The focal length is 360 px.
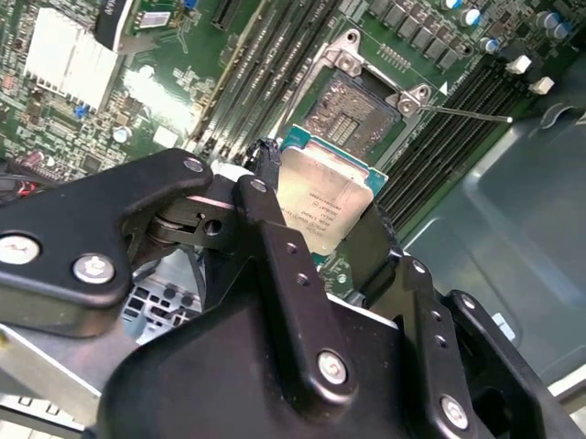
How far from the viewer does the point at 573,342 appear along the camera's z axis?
0.142 m

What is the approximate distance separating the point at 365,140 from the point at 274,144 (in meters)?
0.112

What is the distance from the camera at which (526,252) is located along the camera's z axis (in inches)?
7.25

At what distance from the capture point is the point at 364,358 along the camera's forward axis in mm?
79

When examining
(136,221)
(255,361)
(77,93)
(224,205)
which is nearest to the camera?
(255,361)

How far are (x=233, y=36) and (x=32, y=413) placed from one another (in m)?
0.294

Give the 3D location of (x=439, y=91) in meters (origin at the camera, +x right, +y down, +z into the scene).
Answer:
(0.092, -0.078, 0.225)

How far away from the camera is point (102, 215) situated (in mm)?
74

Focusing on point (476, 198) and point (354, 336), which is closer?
point (354, 336)

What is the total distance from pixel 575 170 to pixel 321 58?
0.149m

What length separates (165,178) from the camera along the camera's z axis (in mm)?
95

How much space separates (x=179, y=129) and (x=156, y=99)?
2.3 cm

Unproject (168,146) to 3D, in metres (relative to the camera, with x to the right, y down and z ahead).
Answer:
(-0.083, -0.047, 0.244)

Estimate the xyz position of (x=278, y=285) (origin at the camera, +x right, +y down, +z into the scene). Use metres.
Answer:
(-0.003, 0.014, 0.075)

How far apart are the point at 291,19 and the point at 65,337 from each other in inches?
7.83

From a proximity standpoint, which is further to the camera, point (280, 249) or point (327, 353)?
point (280, 249)

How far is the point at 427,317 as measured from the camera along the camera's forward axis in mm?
93

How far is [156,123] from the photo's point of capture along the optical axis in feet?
0.775

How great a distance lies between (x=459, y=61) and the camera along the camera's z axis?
8.51 inches

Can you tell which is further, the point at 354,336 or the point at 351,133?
the point at 351,133

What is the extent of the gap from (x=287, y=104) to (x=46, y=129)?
16.1 centimetres

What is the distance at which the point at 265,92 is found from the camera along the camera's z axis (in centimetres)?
22.4

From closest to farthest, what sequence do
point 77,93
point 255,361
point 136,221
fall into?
point 255,361, point 136,221, point 77,93
